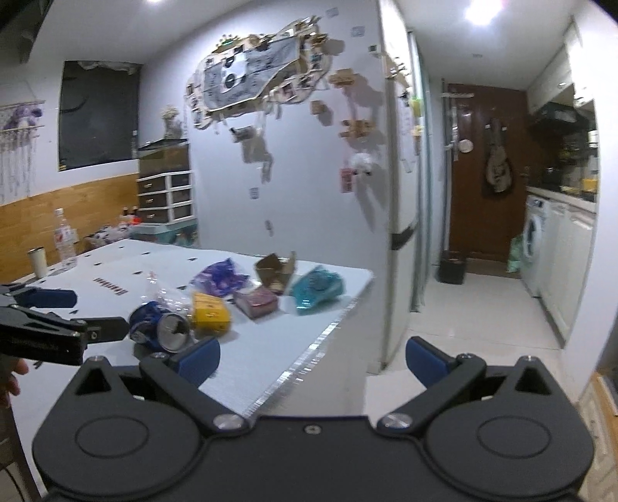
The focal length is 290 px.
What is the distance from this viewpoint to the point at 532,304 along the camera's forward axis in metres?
1.83

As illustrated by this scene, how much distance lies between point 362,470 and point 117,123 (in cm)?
227.2

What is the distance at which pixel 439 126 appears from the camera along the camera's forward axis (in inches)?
92.80

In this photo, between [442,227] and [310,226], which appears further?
[442,227]

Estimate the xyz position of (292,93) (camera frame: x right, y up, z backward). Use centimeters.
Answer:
(-10.4, 76.8, -109.8)

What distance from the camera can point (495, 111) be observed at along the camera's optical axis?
7.314ft

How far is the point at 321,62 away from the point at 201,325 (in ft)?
3.75

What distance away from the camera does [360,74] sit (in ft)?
3.10

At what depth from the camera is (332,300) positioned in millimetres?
505

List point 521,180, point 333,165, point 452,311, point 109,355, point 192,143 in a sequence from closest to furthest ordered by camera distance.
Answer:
point 109,355 < point 333,165 < point 192,143 < point 452,311 < point 521,180

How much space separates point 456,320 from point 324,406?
1628 millimetres

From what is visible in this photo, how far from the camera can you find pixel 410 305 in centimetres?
190.8

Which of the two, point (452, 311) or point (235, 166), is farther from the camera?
point (452, 311)

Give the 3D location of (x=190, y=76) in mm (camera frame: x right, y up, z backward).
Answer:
(-744, 1133, -1306)

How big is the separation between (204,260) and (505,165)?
294.2 centimetres

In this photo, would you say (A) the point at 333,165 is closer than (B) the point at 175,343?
No

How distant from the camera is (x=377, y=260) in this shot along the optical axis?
1.18m

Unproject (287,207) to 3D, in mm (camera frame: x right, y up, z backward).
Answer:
(-131, 277, -1295)

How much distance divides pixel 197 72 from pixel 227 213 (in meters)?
0.89

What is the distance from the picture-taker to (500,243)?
8.581 ft

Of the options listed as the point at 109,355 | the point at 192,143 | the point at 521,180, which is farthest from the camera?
the point at 521,180

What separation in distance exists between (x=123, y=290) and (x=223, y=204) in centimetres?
97.7

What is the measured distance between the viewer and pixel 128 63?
53.27 inches
